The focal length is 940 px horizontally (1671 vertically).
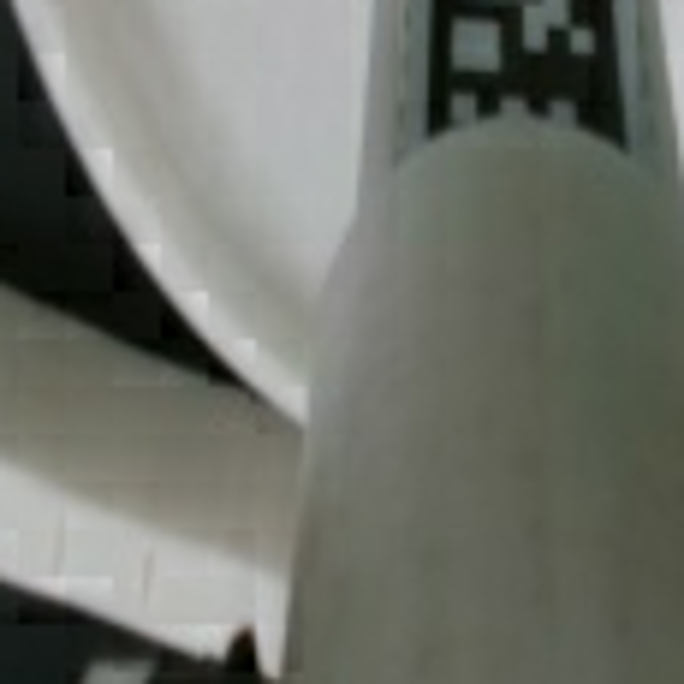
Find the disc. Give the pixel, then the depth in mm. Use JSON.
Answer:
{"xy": [139, 115], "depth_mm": 205}

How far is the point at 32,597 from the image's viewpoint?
0.282 metres

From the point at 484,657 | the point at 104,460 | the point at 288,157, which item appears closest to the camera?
the point at 484,657

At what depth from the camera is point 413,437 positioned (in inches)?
3.03

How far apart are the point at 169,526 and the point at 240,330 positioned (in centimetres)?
3.5

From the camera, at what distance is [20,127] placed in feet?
0.726

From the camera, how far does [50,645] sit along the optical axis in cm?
28.9

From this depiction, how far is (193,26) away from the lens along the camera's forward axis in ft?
0.659

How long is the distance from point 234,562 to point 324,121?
0.213 feet

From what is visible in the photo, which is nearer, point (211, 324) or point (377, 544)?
point (377, 544)

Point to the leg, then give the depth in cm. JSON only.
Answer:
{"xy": [508, 353], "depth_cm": 7.8}

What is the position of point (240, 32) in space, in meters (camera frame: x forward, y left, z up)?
(0.200, 0.021, 0.037)

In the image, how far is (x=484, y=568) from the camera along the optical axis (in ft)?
0.231

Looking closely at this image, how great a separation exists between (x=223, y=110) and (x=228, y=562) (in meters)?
0.062

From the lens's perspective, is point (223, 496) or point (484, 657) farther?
point (223, 496)

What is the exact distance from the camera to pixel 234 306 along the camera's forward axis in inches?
8.39

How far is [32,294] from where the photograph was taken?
9.46 inches

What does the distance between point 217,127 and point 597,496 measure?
0.148 meters

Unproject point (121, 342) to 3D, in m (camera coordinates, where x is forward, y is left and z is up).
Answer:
(0.242, 0.054, 0.000)
